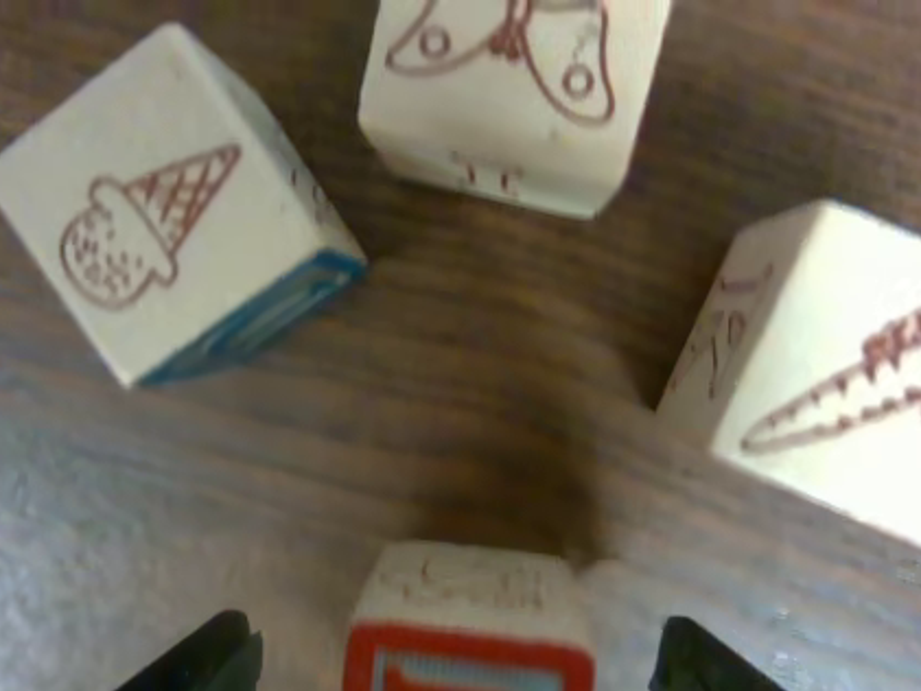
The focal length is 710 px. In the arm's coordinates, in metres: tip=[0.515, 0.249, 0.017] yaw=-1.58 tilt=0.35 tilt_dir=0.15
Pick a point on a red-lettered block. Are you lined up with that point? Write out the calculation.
Red-lettered block: pixel (467, 678)
Spot straight below the gripper: (449, 652)
Error right in the picture ≈ 0.003 m
Error up in the picture ≈ 0.001 m
Picture right, in the arm's axes = (cos(yaw), sin(yaw)) = (cos(-1.58), sin(-1.58)) = (-0.009, -1.000)
Picture up, in the arm's axes = (-sin(yaw), cos(yaw)) = (1.000, -0.009)
Move = error right × picture right + error up × picture up = 0.003 × (-0.009, -1.000) + 0.001 × (1.000, -0.009) = (0.001, -0.003) m
New position = tip + move = (0.515, 0.249) + (0.001, -0.003) = (0.516, 0.246) m
Length of the move = √(0.001² + (-0.003)²) = 0.003 m
Lined up (within 0.02 m)? 0.003 < 0.02, so yes
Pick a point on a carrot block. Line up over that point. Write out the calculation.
Carrot block: pixel (873, 359)
Spot straight below the gripper: (449, 652)
Error right in the picture ≈ 0.048 m
Error up in the picture ≈ 0.040 m
Picture right, in the arm's axes = (cos(yaw), sin(yaw)) = (cos(-1.58), sin(-1.58)) = (-0.009, -1.000)
Picture up, in the arm's axes = (-sin(yaw), cos(yaw)) = (1.000, -0.009)
Move = error right × picture right + error up × picture up = 0.048 × (-0.009, -1.000) + 0.040 × (1.000, -0.009) = (0.040, -0.048) m
New position = tip + move = (0.515, 0.249) + (0.040, -0.048) = (0.555, 0.201) m
Length of the move = √(0.040² + (-0.048)²) = 0.062 m
Lined up before the move (within 0.02 m)? 0.062 ≥ 0.02, so no
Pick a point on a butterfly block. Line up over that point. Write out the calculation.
Butterfly block: pixel (510, 79)
Spot straight below the gripper: (449, 652)
Error right in the picture ≈ 0.006 m
Error up in the picture ≈ 0.071 m
Picture right, in the arm's axes = (cos(yaw), sin(yaw)) = (cos(-1.58), sin(-1.58)) = (-0.009, -1.000)
Picture up, in the arm's axes = (-sin(yaw), cos(yaw)) = (1.000, -0.009)
Move = error right × picture right + error up × picture up = 0.006 × (-0.009, -1.000) + 0.071 × (1.000, -0.009) = (0.071, -0.007) m
New position = tip + move = (0.515, 0.249) + (0.071, -0.007) = (0.586, 0.242) m
Length of the move = √(0.071² + (-0.007)²) = 0.071 m
Lined up before the move (within 0.02 m)? 0.071 ≥ 0.02, so no
